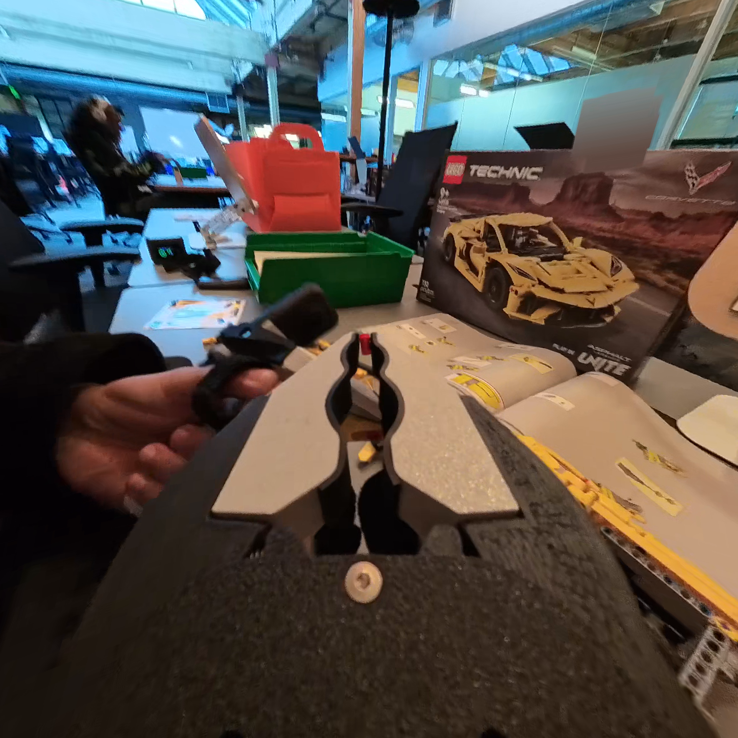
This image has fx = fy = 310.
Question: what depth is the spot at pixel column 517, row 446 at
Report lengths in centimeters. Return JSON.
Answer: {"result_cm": 7.9}

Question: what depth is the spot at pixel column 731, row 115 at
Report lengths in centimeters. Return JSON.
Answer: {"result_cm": 284.9}

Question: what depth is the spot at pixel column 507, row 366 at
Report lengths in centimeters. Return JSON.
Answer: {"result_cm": 38.8}

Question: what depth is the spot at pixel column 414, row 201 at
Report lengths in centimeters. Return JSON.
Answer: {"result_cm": 126.7}

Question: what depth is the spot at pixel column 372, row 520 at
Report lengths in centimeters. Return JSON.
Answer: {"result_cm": 23.6}

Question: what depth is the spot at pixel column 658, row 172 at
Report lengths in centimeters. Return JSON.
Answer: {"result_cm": 33.6}

